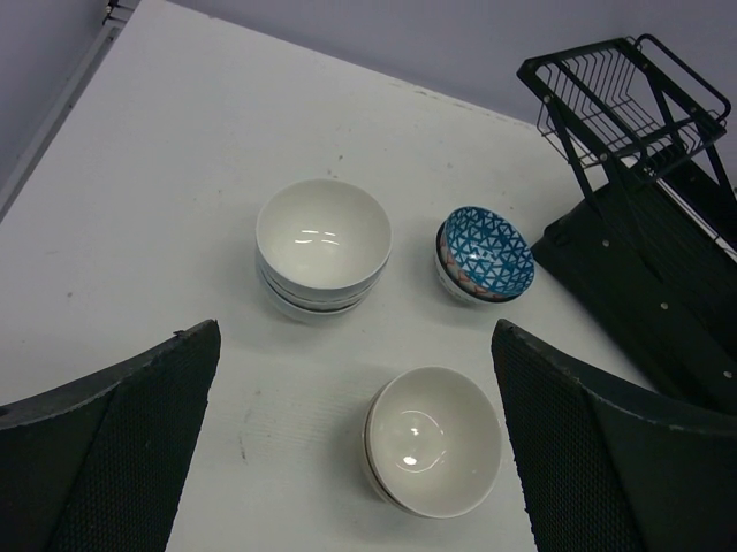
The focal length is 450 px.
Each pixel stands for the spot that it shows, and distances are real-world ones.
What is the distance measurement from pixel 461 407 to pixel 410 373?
0.065 meters

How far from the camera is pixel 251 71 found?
24.17 inches

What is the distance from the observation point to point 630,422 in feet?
0.236

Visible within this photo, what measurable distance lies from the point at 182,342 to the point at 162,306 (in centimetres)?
34.2

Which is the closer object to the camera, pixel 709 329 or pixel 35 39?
pixel 35 39

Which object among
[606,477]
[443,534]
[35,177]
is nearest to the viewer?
[606,477]

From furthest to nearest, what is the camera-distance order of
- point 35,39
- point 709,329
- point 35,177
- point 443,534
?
1. point 709,329
2. point 35,39
3. point 35,177
4. point 443,534

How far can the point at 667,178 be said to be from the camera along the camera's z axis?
0.702 m

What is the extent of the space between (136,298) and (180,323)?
0.156 ft

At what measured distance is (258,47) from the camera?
0.642 m

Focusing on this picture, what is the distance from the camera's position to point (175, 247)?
1.501 feet

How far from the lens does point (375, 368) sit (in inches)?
18.21

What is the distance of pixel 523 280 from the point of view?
0.505 meters

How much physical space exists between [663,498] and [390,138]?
0.618 meters

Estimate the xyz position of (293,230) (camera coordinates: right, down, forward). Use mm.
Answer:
(-75, -45, 409)

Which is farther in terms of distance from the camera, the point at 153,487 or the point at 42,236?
the point at 42,236

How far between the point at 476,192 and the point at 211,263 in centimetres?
37.4

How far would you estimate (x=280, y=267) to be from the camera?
1.295 feet

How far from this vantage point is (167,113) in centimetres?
53.7

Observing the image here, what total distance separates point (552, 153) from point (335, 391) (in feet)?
1.803

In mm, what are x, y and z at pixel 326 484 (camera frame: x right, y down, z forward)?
(-43, 181, 394)

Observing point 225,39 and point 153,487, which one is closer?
point 153,487

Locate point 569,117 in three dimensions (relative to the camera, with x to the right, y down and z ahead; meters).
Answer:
(0.223, -0.187, 0.513)
